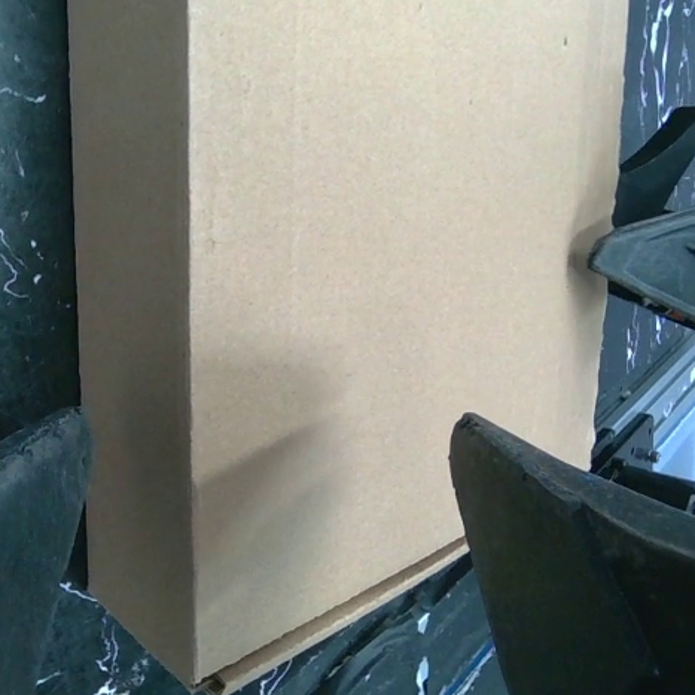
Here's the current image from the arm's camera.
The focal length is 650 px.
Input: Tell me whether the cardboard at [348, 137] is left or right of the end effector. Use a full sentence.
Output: Relative to my fingers, the cardboard at [348, 137] is on my right.
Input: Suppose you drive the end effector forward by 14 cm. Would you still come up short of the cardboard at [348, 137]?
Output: no
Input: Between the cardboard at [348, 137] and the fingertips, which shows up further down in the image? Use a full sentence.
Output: In the image, the fingertips appear further down.
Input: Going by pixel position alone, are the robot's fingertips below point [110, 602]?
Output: No.
